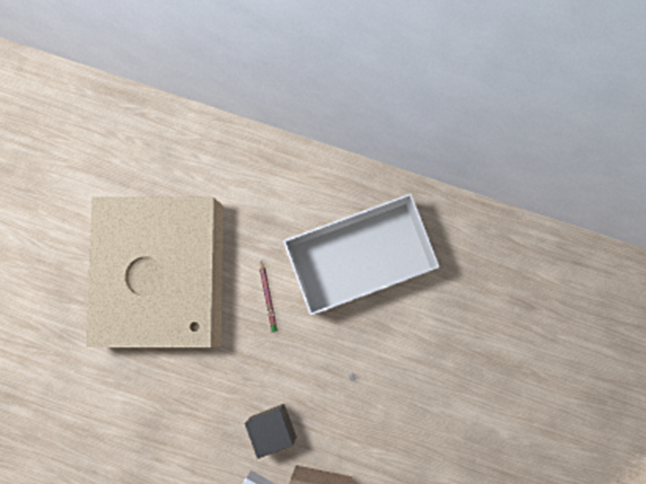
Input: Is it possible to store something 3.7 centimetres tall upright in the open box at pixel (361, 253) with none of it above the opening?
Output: yep
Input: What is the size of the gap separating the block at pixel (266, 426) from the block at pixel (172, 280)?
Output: 11.0 centimetres
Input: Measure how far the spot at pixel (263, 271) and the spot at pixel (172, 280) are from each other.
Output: 12.6 centimetres
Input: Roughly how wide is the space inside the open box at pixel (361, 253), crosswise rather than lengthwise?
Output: 10.2 centimetres
